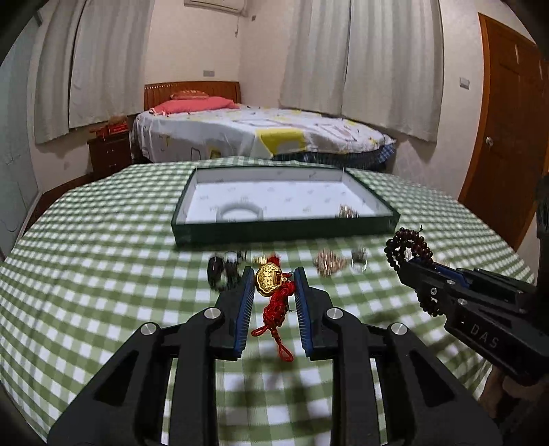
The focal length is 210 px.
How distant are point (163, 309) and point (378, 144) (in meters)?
1.525

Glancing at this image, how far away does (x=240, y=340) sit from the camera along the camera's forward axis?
0.215 ft

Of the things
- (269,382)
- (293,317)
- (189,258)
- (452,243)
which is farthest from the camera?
(452,243)

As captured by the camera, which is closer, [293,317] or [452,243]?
[293,317]

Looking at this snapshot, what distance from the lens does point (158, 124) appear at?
3.959 feet

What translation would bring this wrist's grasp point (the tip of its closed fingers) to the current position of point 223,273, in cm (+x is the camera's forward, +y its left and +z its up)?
(8.1, 5.3, -2.0)

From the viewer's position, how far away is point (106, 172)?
4.953ft

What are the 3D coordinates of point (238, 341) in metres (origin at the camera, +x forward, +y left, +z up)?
(0.064, 0.013, -0.041)

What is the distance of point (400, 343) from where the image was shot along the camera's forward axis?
53 mm

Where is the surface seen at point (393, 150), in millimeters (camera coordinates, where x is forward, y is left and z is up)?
(1369, -900, 539)

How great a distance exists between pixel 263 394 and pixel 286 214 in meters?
0.250

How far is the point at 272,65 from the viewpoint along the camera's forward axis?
2012mm

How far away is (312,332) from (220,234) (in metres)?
0.191

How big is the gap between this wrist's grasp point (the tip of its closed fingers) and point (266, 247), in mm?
124

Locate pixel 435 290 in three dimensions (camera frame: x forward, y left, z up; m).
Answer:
(0.104, -0.105, -0.045)

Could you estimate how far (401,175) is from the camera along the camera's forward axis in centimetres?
153.2

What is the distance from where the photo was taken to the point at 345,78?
150.2 centimetres

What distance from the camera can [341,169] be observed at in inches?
17.66

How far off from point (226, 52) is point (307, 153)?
2554mm

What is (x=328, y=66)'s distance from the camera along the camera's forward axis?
4.945 feet

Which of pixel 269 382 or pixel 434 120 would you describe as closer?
pixel 269 382

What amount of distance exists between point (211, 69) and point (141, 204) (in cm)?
271.3

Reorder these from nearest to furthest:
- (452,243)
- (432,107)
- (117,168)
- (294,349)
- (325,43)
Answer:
(294,349)
(452,243)
(432,107)
(325,43)
(117,168)

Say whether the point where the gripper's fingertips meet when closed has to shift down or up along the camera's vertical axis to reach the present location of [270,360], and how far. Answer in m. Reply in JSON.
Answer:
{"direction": "down", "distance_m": 0.071}

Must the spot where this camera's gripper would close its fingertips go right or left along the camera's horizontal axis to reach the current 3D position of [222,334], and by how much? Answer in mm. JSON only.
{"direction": "left", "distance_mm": 18}

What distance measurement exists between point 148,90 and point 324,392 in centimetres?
261.0

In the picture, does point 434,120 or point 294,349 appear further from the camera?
point 434,120
